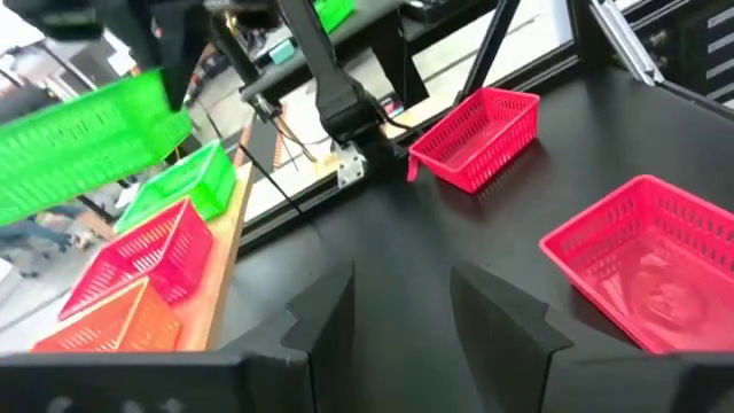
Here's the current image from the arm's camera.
Measured against the claw, the red basket located at x=643, y=250 lies right.
For the TCP to aim directly at the green basket located at x=87, y=141, the required in-plane correction is twenty centimetres to the left and one centimetre up.
Relative to the jaws, the side-to-side position of the orange basket located at x=131, y=322 is twenty-one centimetres to the left.
From the end effector fingertips to the red-pink basket located at x=154, y=241 it is forty-four centimetres.
